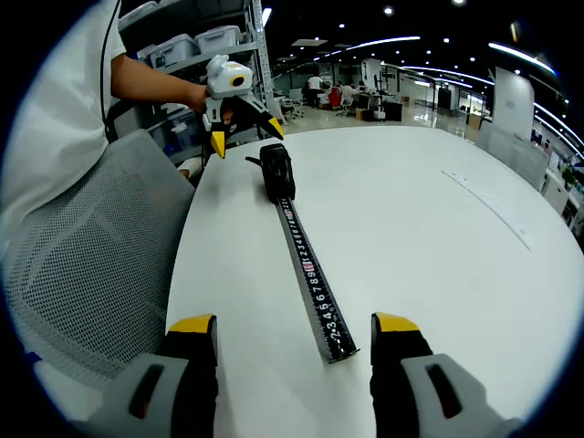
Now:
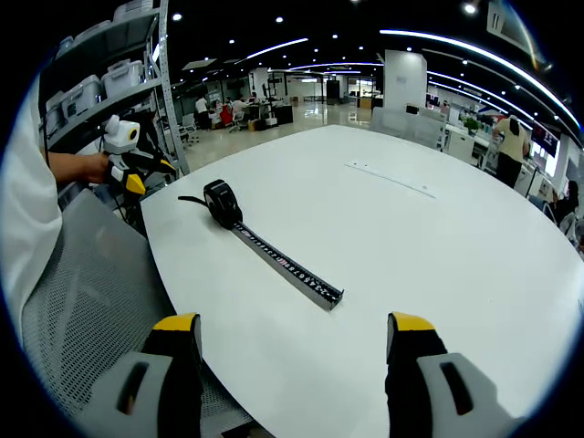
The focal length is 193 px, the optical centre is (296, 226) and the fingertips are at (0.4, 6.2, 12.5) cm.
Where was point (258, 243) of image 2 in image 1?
[295, 230]
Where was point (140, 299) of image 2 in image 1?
[156, 243]
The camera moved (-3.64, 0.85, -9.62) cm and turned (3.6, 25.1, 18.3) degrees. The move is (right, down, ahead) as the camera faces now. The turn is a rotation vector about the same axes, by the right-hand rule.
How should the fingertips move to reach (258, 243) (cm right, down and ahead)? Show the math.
In image 1: (295, 230)
Lens distortion: small
With the camera's turn undone = (295, 230) rotated by (-3.6, -25.1, -18.3) degrees = (209, 258)
Disparity in x = 209 − 258 = -49 px
Pixels from centre = 209 − 296 = -87 px
Depth = (focal length × move right − pixels from centre × move ahead) ÷ disparity = (193 × (-3.64) − (-87) × (-9.62)) ÷ (-49) = (-702.52 − 836.94) ÷ (-49) = -1539.46 ÷ (-49) = 31.4 cm
Right of the camera = (x − centre x) × depth ÷ focal length = (258 − 296) × 31.4 ÷ 193 = -6.2 cm
Down from the camera = (y − centre y) × depth ÷ focal length = (243 − 226) × 31.4 ÷ 193 = 2.8 cm
Offset = (right, down, depth) − fingertips = (-6.2, 2.8, 31.4) − (0.4, 6.2, 12.5) = (-6.6, -3.4, 18.9) cm
Would closing now pinch that exact spot? no
